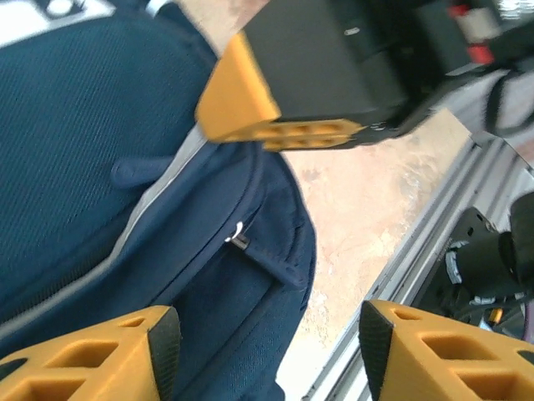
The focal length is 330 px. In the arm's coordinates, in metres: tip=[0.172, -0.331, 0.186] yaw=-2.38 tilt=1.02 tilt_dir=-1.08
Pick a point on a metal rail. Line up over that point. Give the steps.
Metal rail: at (417, 259)
Where the gripper would land: (171, 352)
Gap right in the picture ≈ 0.259 m
Gap up in the picture ≈ 0.103 m
Picture right, in the arm's axes = (cos(yaw), sin(yaw)) = (cos(-2.38), sin(-2.38)) = (-0.724, -0.690)
Picture up, in the arm's axes = (-sin(yaw), cos(yaw)) = (0.690, -0.724)
Move = gap right × picture right + gap up × picture up = 0.259 × (-0.724, -0.690) + 0.103 × (0.690, -0.724) = (-0.116, -0.253) m
New position = tip + move = (0.172, -0.331) + (-0.116, -0.253) = (0.056, -0.584) m
Distance to move = √((-0.116)² + (-0.253)²) = 0.278 m
Lined up before moving (within 0.02 m)? 0.278 ≥ 0.02, so no
